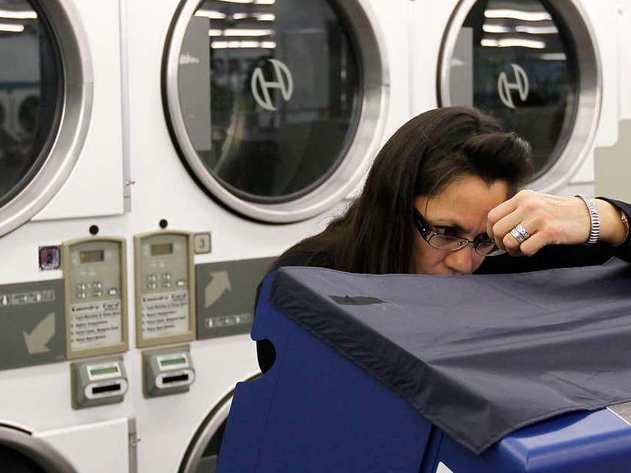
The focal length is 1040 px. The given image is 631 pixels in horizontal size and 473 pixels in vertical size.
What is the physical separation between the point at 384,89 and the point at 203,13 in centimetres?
58

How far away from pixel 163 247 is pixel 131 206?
0.47 feet

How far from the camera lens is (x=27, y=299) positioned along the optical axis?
7.97ft

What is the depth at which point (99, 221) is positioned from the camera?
2535 millimetres

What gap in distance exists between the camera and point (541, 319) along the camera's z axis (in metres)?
1.08

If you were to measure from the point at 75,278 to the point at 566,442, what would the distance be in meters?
1.82

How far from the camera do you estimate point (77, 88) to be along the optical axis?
2481 mm

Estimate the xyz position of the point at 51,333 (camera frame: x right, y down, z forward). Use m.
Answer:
(-0.63, 0.23, 2.47)

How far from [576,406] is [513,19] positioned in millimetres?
2711

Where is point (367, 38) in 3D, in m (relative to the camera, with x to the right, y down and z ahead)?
(0.15, -0.57, 2.98)

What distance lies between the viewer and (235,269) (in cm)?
276

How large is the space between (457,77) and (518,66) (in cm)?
39

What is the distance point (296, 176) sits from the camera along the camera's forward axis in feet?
9.83

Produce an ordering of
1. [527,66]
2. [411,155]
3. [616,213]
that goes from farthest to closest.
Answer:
[527,66] > [411,155] > [616,213]

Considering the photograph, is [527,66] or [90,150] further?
[527,66]

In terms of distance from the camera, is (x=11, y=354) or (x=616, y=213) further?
(x=11, y=354)

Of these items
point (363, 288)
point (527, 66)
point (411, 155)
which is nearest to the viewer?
point (363, 288)

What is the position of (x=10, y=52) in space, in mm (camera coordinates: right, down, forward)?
(-721, -435, 2468)

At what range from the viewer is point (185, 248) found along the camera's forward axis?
8.78 ft

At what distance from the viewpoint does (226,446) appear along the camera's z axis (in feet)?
4.04

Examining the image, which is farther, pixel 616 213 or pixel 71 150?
pixel 71 150

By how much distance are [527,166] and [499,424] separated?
40.1 inches

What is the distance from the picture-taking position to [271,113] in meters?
2.93
